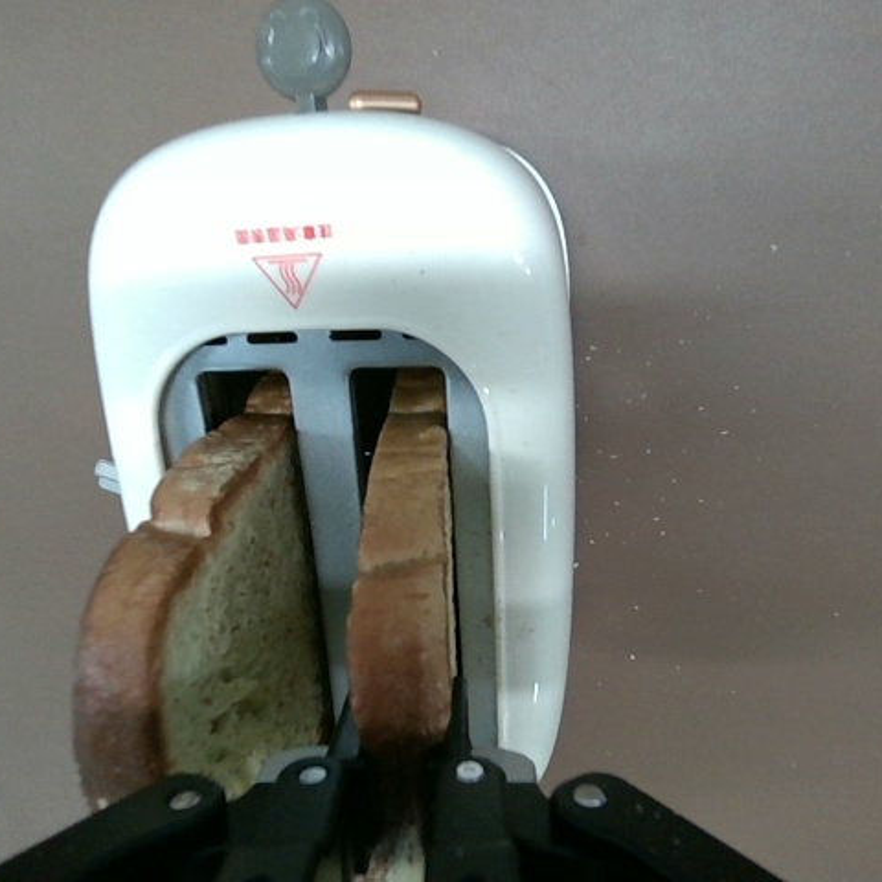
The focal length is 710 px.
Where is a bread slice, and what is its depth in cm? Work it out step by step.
Position in the image: (403, 588)
Edge pixels: (359, 562), (451, 562)
Apparent size = 451 - 359 = 92 px
Actual size ~ 1.8 cm
Depth = focal length * actual size / apparent size = 710 * 1.8 / 92 = 13.9 cm
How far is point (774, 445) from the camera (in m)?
0.34
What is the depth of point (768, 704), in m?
0.39
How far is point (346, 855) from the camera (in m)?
0.12
